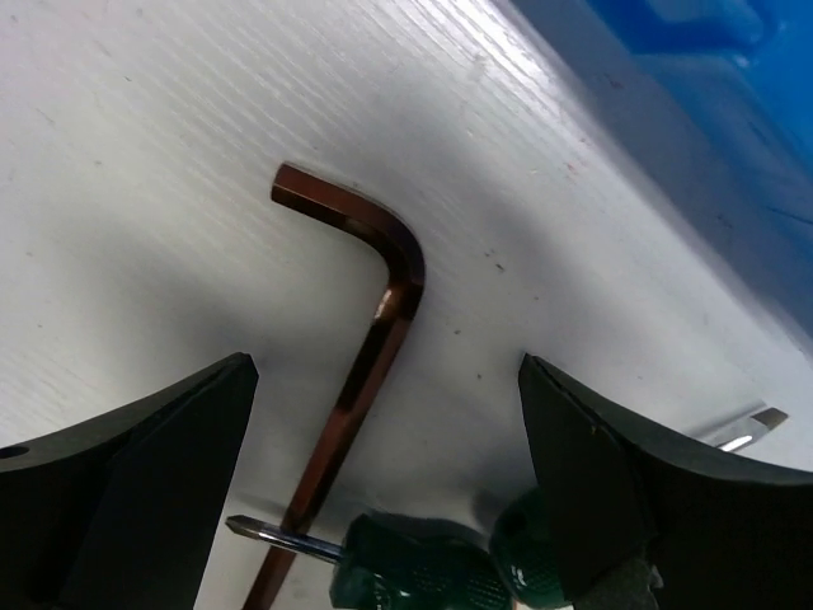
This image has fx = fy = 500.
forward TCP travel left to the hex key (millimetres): 22
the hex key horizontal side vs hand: left
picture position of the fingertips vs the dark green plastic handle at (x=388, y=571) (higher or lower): higher
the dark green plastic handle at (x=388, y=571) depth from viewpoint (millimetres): 153
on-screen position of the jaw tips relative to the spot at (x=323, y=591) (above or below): above
